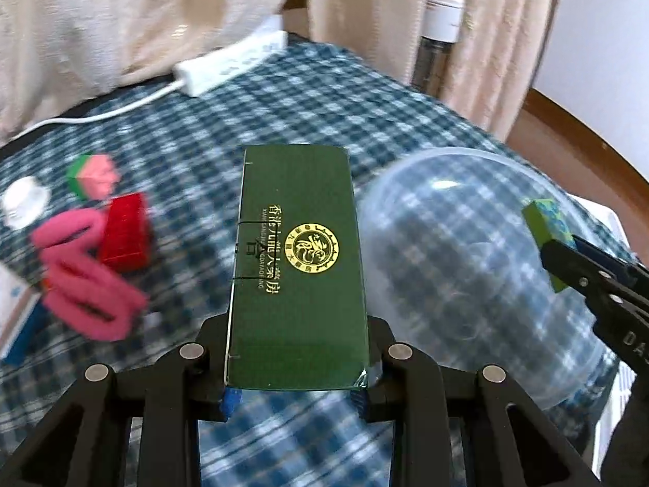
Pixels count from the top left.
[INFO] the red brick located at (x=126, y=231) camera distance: 22 cm
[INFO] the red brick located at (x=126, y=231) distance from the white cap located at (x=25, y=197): 16 cm
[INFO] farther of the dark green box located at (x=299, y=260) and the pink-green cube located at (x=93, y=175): the pink-green cube
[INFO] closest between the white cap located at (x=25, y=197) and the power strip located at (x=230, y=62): the white cap
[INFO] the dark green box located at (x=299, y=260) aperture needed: 3 cm
